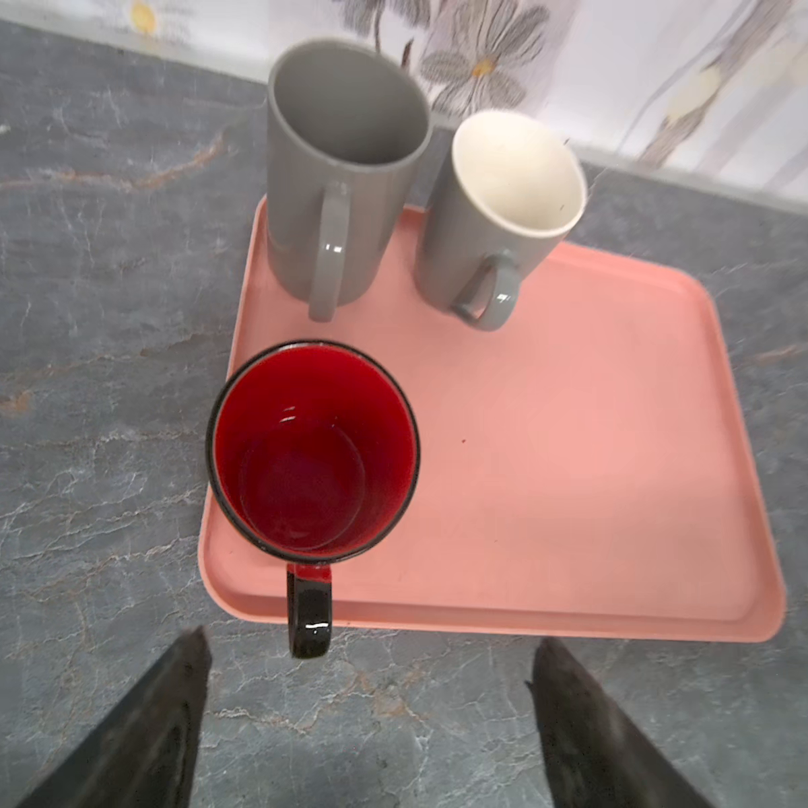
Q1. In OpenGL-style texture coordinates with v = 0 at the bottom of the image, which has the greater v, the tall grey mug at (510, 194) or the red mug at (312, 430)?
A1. The tall grey mug

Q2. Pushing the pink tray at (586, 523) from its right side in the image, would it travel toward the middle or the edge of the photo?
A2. The middle

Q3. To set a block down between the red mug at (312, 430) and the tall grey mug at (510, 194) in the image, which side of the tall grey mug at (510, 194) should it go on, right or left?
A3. Left

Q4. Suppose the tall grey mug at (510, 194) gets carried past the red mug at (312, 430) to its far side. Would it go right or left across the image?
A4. Left

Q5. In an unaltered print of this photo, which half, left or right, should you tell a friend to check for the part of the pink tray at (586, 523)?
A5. Right

